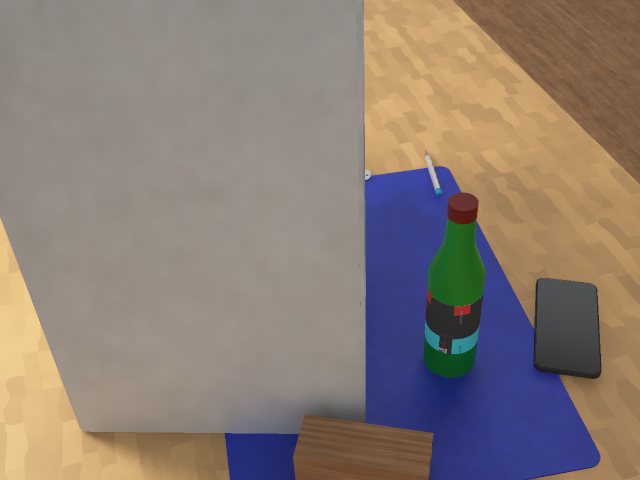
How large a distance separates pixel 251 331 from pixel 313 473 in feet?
0.526

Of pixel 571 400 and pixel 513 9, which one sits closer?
pixel 571 400

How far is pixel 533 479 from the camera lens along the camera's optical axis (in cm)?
82.9

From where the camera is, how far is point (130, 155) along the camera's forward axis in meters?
0.653

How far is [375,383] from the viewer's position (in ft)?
3.052

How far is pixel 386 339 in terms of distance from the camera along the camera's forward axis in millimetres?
981

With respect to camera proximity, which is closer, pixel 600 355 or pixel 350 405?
pixel 350 405

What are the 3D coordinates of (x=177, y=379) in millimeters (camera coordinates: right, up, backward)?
(-145, -142, -831)

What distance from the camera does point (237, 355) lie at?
31.62 inches

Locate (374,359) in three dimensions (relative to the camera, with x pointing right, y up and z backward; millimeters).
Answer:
(64, -141, -958)

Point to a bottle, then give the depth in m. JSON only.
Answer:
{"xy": [455, 293], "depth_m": 0.847}

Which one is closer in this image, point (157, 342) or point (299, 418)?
point (157, 342)

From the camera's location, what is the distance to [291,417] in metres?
0.863

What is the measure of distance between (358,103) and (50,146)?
0.249 metres

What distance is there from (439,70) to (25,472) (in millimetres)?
987

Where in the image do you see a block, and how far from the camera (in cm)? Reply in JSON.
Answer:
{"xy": [360, 451], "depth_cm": 80.2}

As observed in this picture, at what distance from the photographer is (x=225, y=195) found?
675 millimetres

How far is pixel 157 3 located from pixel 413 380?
21.08 inches

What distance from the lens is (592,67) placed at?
2.934m
